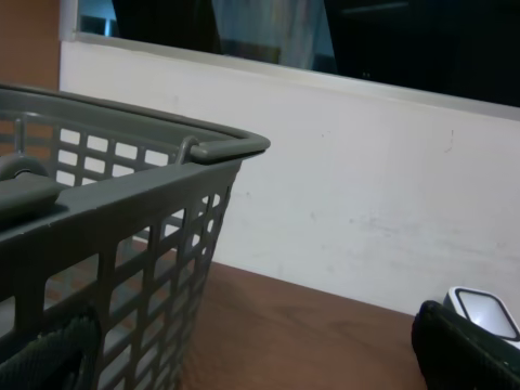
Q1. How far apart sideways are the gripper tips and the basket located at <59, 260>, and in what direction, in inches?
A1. Left 1.9 inches.

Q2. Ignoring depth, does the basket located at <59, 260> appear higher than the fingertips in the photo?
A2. Yes.

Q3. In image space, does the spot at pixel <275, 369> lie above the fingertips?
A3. No.

